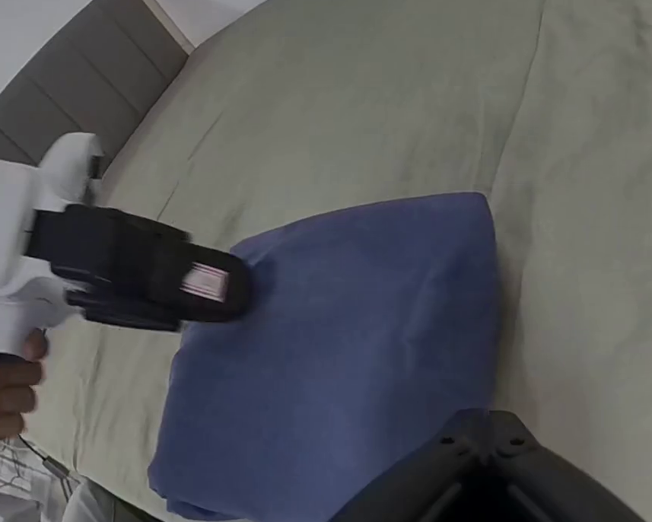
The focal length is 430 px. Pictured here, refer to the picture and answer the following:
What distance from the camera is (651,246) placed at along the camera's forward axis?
0.177 metres

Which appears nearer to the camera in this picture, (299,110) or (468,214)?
(468,214)

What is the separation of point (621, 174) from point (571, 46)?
0.509ft

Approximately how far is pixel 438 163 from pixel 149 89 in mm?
1140

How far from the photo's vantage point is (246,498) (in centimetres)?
20.5

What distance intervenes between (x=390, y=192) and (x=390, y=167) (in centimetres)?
2.8

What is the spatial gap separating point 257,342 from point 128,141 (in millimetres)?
1001

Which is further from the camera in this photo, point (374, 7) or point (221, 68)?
point (221, 68)

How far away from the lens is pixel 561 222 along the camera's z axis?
219mm

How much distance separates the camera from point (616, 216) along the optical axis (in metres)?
0.197

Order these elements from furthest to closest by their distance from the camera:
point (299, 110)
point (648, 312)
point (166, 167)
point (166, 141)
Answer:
point (166, 141) > point (166, 167) > point (299, 110) > point (648, 312)

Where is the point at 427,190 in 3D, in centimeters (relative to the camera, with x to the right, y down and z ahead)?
(7.0, -5.0, 29.6)

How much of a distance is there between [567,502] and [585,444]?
0.128 meters

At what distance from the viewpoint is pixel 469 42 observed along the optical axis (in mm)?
373

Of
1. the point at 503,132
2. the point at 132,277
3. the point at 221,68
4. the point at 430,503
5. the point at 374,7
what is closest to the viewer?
the point at 430,503

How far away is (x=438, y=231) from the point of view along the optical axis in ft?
0.711

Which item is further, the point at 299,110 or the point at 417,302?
the point at 299,110

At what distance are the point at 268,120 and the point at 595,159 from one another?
407 mm

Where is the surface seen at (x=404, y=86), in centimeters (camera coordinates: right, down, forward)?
(6.8, -16.8, 39.1)

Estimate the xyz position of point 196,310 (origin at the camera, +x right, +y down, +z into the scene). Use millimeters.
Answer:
(-69, 26, 226)

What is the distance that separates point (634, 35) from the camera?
25.2 centimetres

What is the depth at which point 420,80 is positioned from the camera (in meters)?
0.383

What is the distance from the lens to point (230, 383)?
9.41 inches
